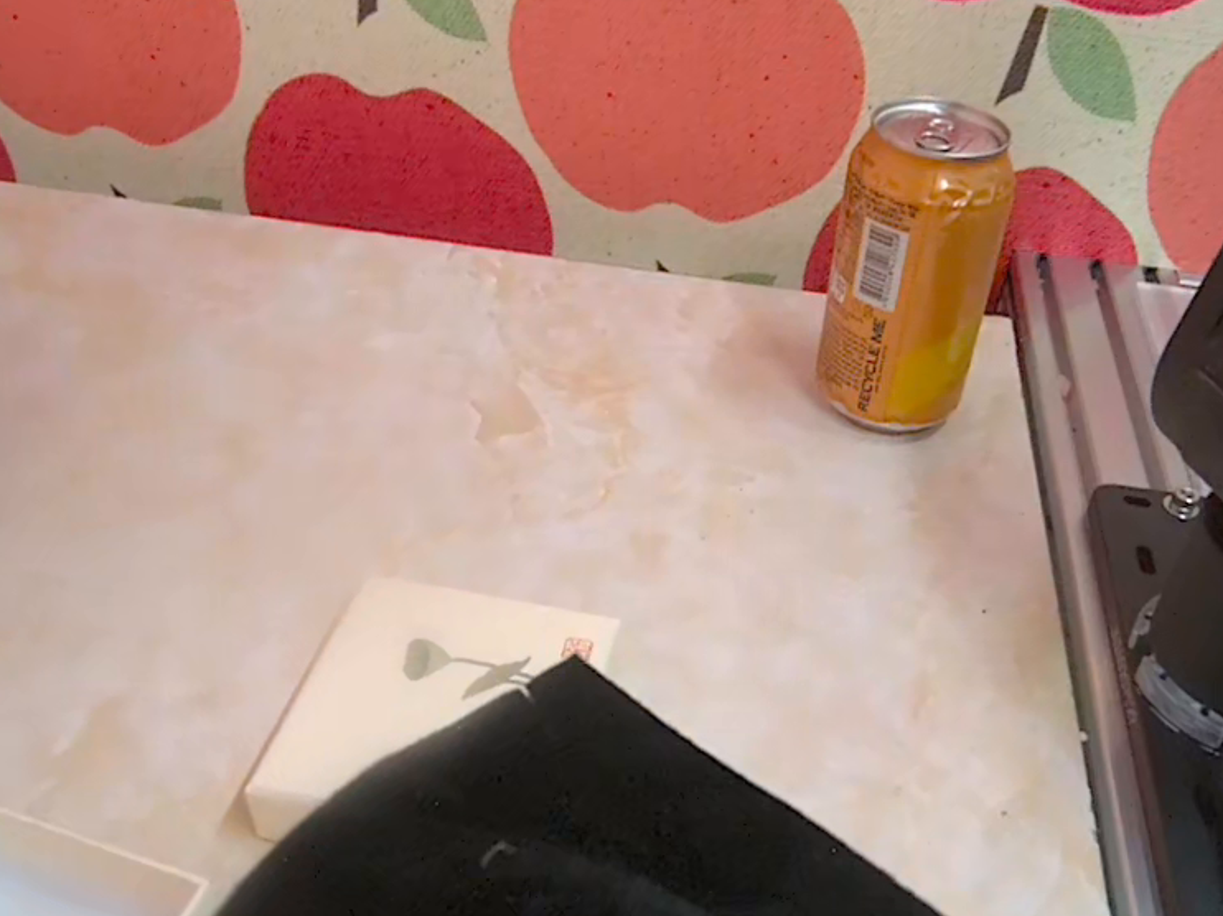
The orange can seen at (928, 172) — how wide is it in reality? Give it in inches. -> Roughly 2.5 inches.
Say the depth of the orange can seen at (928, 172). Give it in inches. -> Roughly 16.1 inches.
